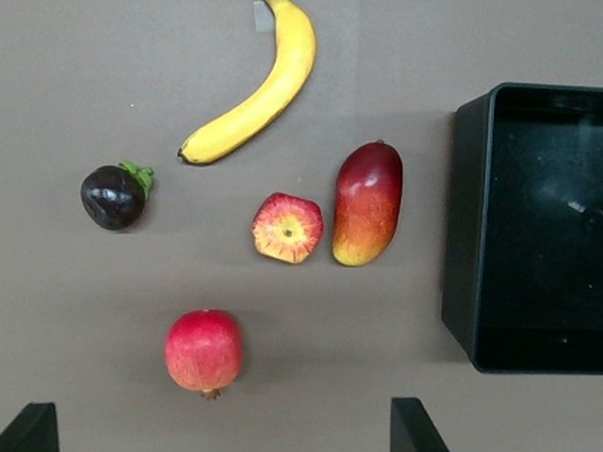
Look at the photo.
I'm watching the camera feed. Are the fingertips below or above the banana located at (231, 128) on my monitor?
below

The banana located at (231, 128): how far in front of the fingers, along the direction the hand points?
38.0 centimetres

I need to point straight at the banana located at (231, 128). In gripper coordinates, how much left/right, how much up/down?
left by 2.0 centimetres, up by 9.6 centimetres

